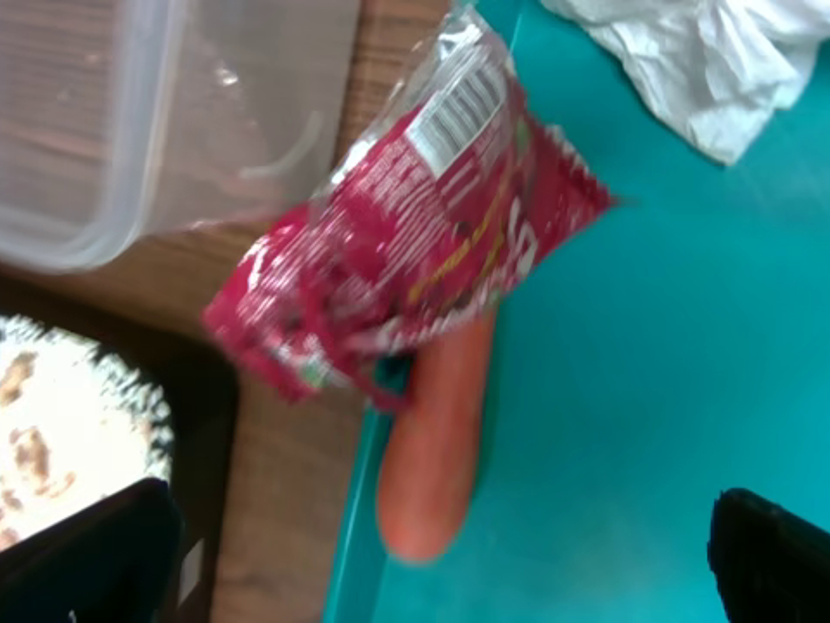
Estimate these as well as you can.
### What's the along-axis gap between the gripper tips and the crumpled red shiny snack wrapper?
2.4 in

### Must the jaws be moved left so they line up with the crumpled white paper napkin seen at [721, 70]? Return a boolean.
False

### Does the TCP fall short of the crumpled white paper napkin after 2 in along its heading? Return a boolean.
True

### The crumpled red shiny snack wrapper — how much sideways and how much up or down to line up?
0.3 in left, 1.1 in up

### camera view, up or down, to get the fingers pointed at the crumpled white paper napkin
Up

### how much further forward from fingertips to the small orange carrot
2.7 in

